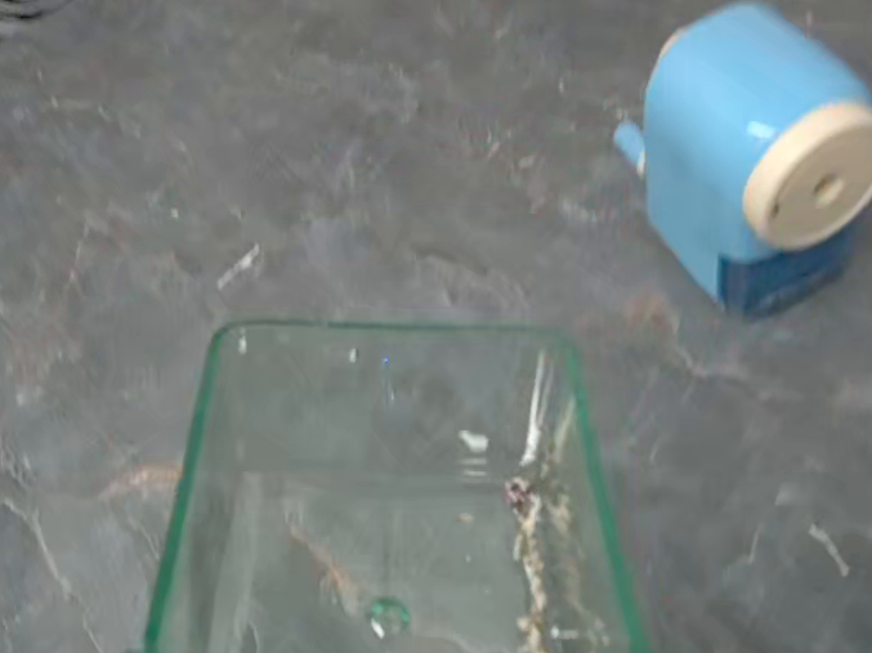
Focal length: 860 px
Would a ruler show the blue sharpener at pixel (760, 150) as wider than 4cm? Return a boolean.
True

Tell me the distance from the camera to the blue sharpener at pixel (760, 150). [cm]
26.6cm

